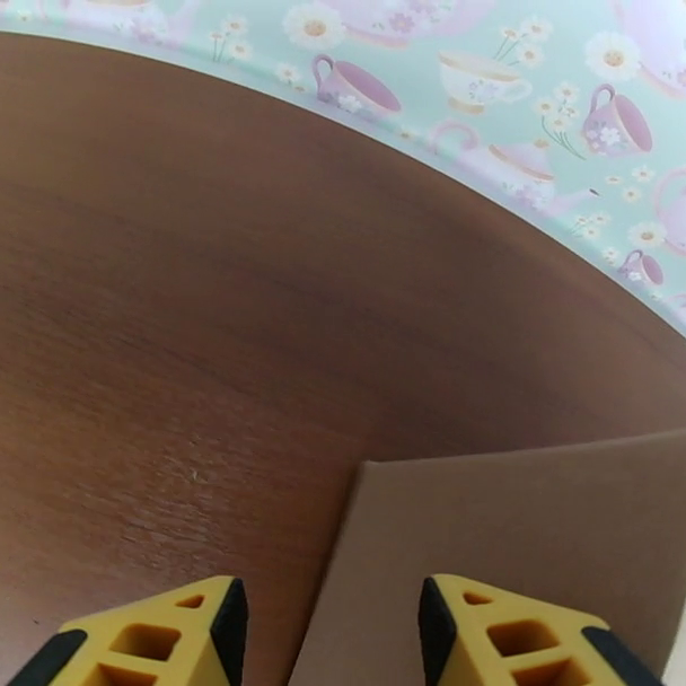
If the wrist camera were remounted upside down, on which side of the gripper would the teacup wallpaper seen at (641, 126) show up in its photos, right or left? left
If this image were projected onto a see-through screen, is the cardboard seen at (648, 531) on the left or right for viewers behind the screen? left
